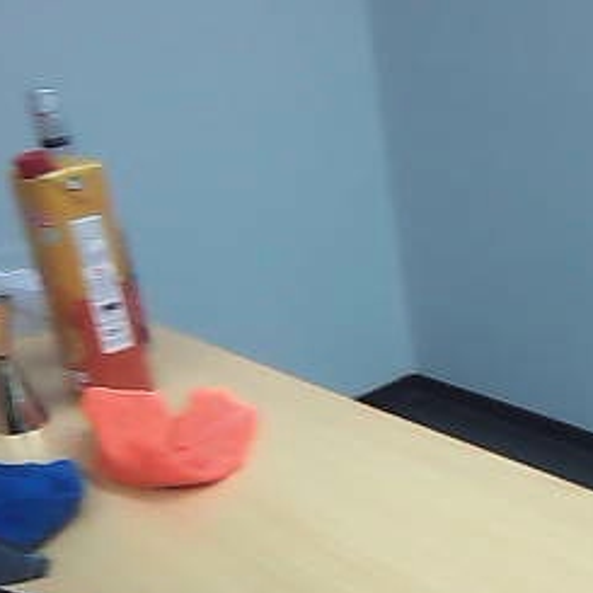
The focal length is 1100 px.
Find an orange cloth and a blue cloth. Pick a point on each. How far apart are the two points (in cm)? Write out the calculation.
Orange cloth: at (151, 446), depth ≈ 90.0 cm
Blue cloth: at (15, 507), depth ≈ 84.0 cm
Gap across the image ≈ 9.9 cm
Depth gap = 90.0 − 84.0 = 6.0 cm
Total distance = √(gap across the image² + depth gap²) = √(9.9² + 6.0²) = 11.6 cm
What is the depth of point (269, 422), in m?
1.023
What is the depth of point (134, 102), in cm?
220.2
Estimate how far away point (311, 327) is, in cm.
269.4
